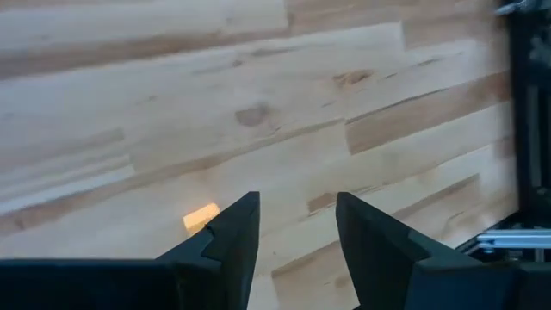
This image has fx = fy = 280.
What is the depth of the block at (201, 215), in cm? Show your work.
Physical size ≈ 3.4 cm
Edge pixels: (185, 227), (218, 205)
Size in pixels = √((218 − 185)² + (227 − 205)²) = 40 px
Depth = focal length × physical size / size in pixels = 280 × 3.4 / 40 = 23.8 cm
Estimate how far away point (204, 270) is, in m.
0.042
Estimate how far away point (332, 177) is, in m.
0.301
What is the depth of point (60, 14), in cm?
19.5
